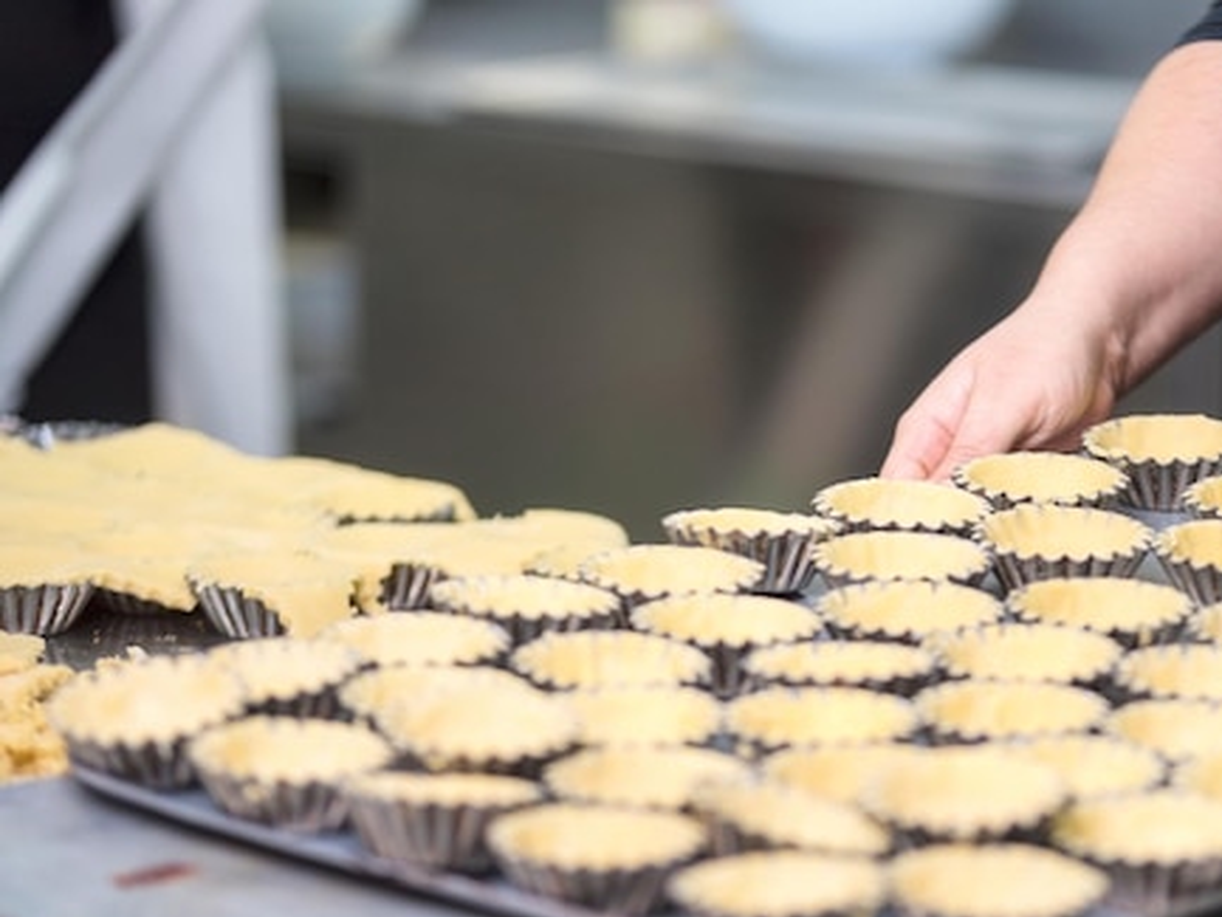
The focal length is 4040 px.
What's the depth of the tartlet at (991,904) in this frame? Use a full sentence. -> From the viewpoint of this photo, the tartlet at (991,904) is 144 centimeters away.
